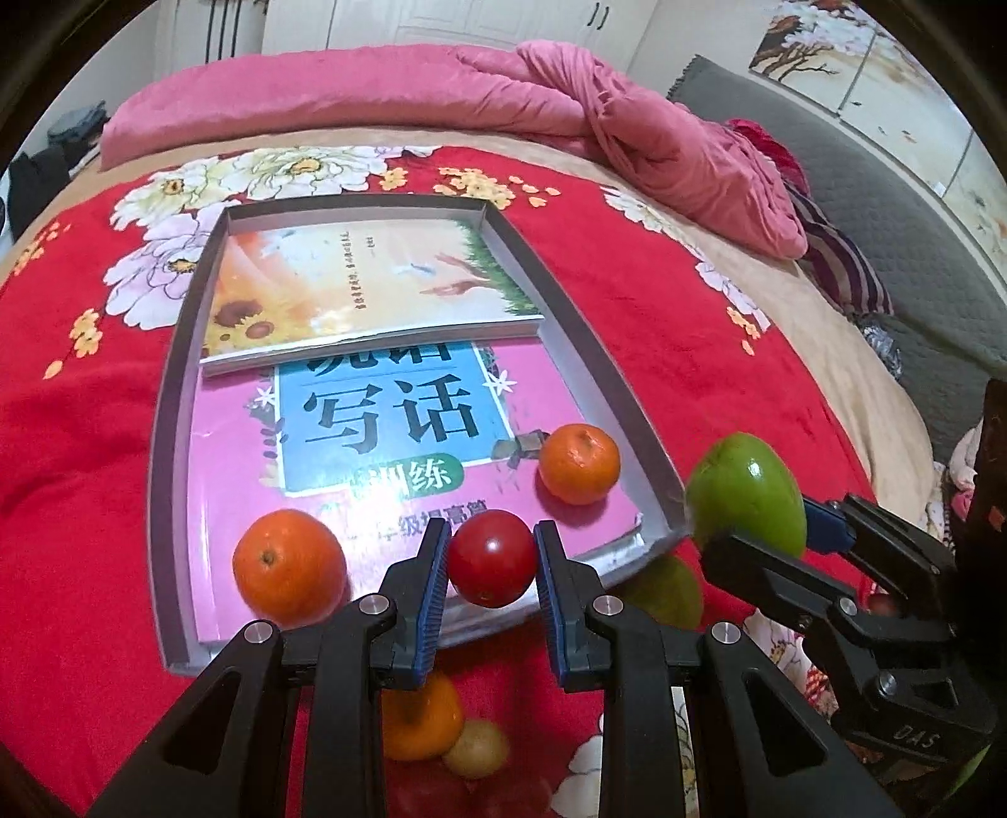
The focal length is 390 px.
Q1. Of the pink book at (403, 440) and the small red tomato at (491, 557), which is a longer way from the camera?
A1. pink book

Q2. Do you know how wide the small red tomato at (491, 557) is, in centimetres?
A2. 3

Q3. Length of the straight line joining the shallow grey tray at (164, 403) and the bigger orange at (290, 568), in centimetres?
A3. 10

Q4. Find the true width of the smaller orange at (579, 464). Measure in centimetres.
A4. 4

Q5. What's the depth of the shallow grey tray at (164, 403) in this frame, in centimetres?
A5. 12

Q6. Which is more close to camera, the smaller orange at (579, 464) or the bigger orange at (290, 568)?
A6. bigger orange

